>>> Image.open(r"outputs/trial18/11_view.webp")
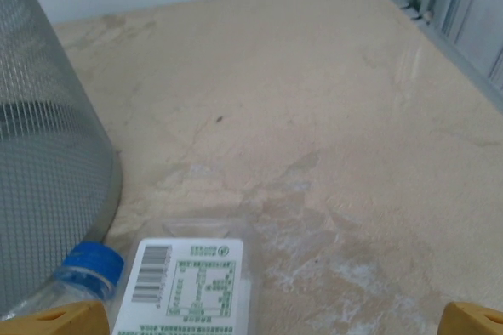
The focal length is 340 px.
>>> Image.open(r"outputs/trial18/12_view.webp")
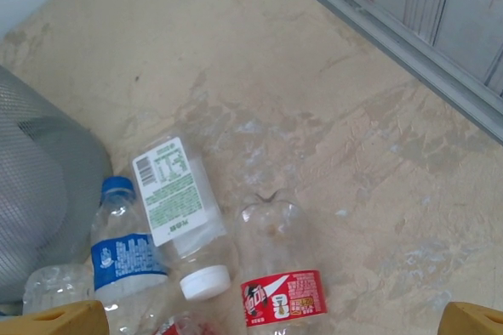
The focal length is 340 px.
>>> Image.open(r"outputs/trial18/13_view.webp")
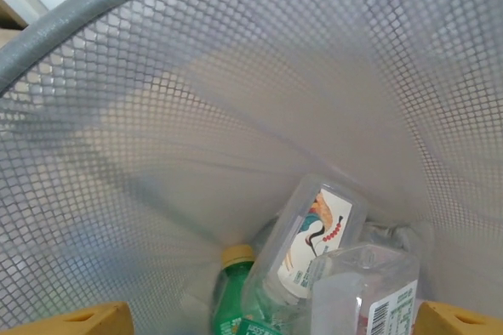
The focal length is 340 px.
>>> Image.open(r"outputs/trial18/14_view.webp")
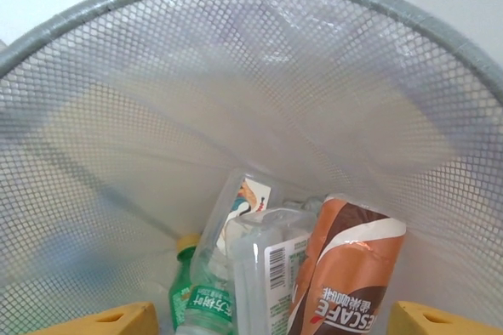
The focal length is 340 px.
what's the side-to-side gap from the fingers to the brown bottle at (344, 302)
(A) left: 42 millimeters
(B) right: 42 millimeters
(B)
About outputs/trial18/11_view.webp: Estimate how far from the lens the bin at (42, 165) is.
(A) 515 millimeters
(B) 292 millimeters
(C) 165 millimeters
(C)
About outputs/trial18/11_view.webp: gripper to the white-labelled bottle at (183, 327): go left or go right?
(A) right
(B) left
(B)
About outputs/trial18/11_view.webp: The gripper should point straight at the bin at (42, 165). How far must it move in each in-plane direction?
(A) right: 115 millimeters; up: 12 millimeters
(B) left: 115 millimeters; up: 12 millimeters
(B)
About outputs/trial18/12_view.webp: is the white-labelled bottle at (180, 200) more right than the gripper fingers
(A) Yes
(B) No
(B)
